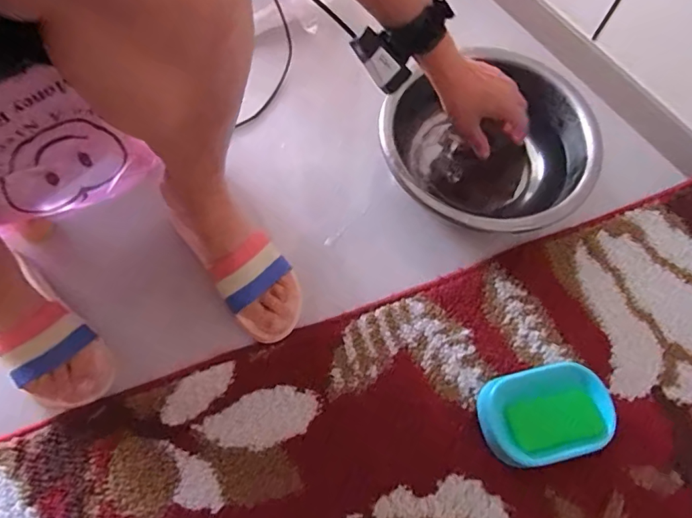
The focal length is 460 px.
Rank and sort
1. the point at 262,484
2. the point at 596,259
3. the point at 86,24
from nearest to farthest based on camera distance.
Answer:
the point at 86,24 < the point at 262,484 < the point at 596,259

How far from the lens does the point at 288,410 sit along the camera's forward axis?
1.799ft

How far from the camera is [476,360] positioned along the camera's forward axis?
0.576 m

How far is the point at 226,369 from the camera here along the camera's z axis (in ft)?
1.856

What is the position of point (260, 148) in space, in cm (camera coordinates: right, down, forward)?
(-13.5, -17.5, 72.3)

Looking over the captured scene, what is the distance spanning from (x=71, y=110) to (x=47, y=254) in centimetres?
21.9

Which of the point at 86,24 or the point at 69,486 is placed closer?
the point at 86,24

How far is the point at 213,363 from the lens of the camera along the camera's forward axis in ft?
1.876

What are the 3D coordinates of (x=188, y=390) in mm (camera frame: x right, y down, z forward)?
(-191, 159, 553)

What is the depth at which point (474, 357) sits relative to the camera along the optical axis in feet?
1.897

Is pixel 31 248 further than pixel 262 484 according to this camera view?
Yes

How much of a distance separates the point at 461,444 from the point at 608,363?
0.722ft

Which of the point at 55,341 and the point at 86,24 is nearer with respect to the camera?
the point at 86,24

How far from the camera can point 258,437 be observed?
0.536 m

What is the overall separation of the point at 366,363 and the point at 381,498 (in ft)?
0.499

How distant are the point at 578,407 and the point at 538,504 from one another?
0.393 ft

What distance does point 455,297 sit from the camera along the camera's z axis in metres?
0.606

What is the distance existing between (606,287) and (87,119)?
68.5 cm

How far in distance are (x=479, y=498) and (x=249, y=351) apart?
319 mm

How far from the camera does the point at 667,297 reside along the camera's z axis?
24.21 inches

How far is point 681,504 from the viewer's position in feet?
1.696

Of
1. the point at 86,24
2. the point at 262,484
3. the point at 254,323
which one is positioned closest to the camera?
the point at 86,24

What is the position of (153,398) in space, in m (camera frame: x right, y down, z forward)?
(-0.231, 0.167, 0.550)
